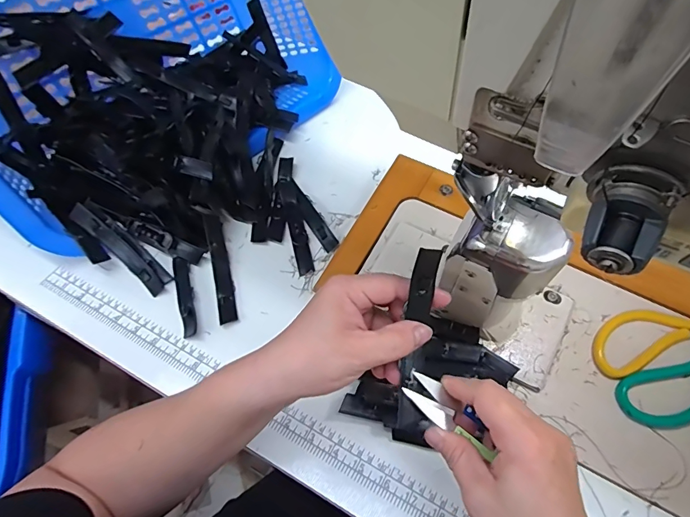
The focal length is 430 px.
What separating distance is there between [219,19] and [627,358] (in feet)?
2.122

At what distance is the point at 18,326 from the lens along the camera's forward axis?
0.581 meters

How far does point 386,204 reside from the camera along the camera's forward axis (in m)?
0.493

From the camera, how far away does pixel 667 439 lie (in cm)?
35.9

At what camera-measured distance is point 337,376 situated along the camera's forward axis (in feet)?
0.882

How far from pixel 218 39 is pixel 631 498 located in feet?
2.335

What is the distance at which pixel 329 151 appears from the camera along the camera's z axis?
1.893ft

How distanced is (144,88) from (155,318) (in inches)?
10.39

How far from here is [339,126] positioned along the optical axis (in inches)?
23.65

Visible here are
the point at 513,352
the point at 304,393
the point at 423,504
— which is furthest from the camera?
the point at 513,352

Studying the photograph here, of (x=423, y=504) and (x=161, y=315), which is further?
(x=161, y=315)

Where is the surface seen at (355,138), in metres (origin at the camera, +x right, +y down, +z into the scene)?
(0.015, -0.165, 0.588)

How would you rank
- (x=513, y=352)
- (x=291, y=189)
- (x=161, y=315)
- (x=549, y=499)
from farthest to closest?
(x=291, y=189) → (x=161, y=315) → (x=513, y=352) → (x=549, y=499)

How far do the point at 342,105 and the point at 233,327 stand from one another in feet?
1.165

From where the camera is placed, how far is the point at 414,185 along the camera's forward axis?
0.497m

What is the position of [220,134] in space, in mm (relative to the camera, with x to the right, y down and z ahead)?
(-141, -142, 501)

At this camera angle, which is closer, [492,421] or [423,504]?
[492,421]

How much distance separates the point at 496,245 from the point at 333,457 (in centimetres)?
23.7

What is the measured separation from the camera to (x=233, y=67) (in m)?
0.570

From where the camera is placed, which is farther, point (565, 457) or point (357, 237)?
point (357, 237)

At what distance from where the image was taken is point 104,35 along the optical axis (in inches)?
19.55

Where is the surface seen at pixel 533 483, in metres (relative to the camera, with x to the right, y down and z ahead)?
(0.102, 0.121, 0.223)

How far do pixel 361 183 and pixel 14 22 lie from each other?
395 millimetres
